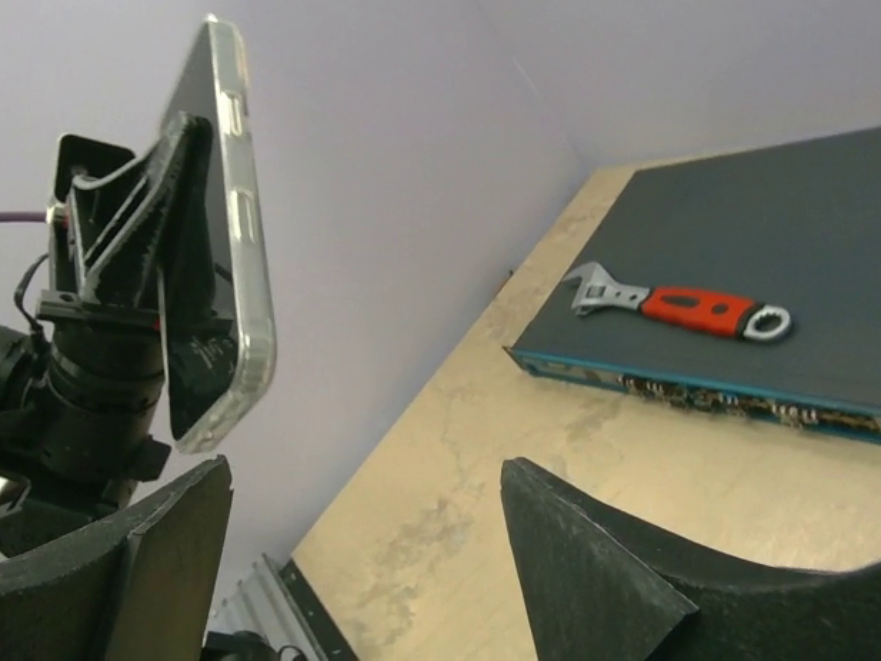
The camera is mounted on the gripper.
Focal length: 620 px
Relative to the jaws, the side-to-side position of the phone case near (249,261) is 3.5cm to the left.
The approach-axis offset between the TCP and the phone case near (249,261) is 5.5cm.
